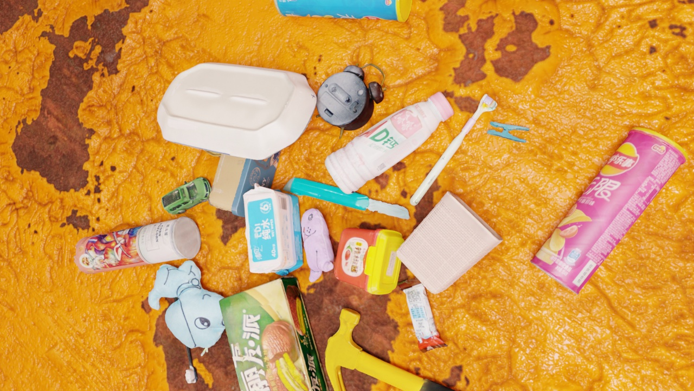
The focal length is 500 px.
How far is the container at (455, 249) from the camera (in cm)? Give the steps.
Edge pixels: (477, 215), (416, 277)
True span parallel to the image plane ≈ 11.9 cm
Span in the image = sqrt((477 - 416)^2 + (277 - 215)^2) = 87 px
Depth = focal length * true span / span in the image = 500 * 11.9 / 87 = 68.4 cm
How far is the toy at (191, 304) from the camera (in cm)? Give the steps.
Edge pixels: (158, 269), (218, 340)
True span parallel to the image plane ≈ 15.4 cm
Span in the image = sqrt((218 - 158)^2 + (340 - 269)^2) = 93 px
Depth = focal length * true span / span in the image = 500 * 15.4 / 93 = 82.8 cm
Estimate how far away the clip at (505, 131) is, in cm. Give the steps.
Edge pixels: (490, 122), (528, 130)
True span parallel to the image plane ≈ 5.5 cm
Span in the image = sqrt((528 - 490)^2 + (130 - 122)^2) = 39 px
Depth = focal length * true span / span in the image = 500 * 5.5 / 39 = 70.5 cm
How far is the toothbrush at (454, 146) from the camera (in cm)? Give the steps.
Edge pixels: (492, 98), (415, 205)
True span parallel to the image plane ≈ 19.1 cm
Span in the image = sqrt((492 - 415)^2 + (205 - 98)^2) = 132 px
Depth = focal length * true span / span in the image = 500 * 19.1 / 132 = 72.3 cm
